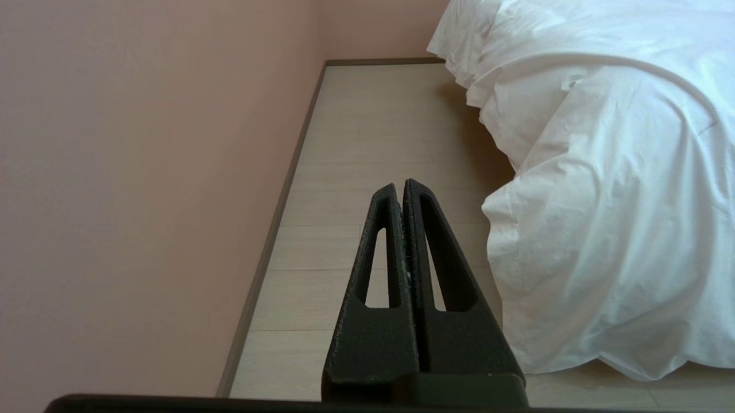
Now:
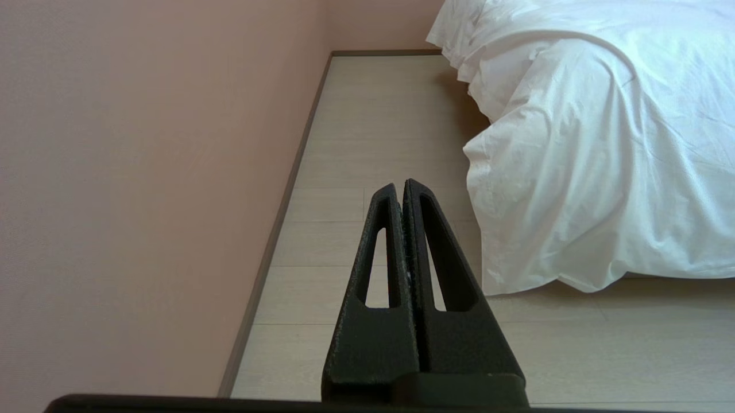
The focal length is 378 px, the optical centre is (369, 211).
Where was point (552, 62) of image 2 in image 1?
[596, 97]
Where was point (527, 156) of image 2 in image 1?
[567, 222]
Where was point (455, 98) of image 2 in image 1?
[459, 113]
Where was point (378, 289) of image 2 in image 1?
hidden
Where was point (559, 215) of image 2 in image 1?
[608, 296]
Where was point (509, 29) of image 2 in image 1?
[531, 49]
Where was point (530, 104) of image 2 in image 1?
[572, 155]
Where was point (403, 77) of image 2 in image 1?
[403, 88]
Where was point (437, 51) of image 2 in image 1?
[440, 61]
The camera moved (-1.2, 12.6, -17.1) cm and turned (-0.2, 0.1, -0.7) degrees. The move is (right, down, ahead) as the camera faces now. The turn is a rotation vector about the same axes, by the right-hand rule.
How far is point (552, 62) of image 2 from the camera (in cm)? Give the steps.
Same point in image 1: (596, 97)
Lens distortion: small
Without the rotation = (596, 97) rotated by (0.2, -0.1, 0.7) degrees = (597, 98)
Disparity in x = 597 − 552 = 45 px
Pixels from centre = 597 − 369 = 228 px
Depth = (focal length × move right − pixels from centre × move ahead) / disparity = (378 × (-1.2) − 228 × (-17.1)) / 45 = (-453.6 − (-3898.8)) / 45 = 3445.2 / 45 = 76.6 cm
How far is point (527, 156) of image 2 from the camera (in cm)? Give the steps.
Same point in image 1: (567, 222)
Lens distortion: small
Without the rotation = (567, 222) rotated by (0.2, -0.1, 0.7) degrees = (566, 223)
Disparity in y = 223 − 156 = 67 px
Pixels from centre = 223 − 211 = 12 px
Depth = (focal length × move down − pixels from centre × move ahead) / disparity = (378 × 12.6 − 12 × (-17.1)) / 67 = (4762.8 − (-205.2)) / 67 = 4968 / 67 = 74.1 cm
